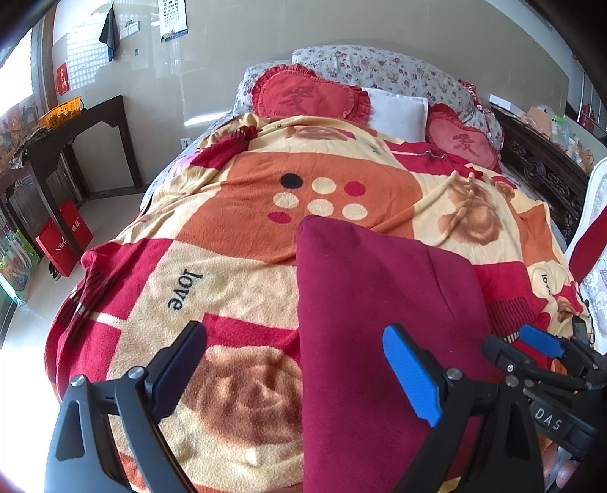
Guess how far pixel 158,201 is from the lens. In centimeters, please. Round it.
Approx. 38 centimeters.

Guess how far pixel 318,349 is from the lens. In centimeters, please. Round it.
Approx. 16 centimeters.

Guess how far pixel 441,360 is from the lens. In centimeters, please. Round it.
Approx. 14 centimeters.

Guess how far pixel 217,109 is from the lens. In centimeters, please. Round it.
Approx. 113 centimeters.

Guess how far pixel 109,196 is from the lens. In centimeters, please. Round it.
Approx. 148 centimeters.

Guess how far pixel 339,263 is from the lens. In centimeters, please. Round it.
Approx. 21 centimeters.

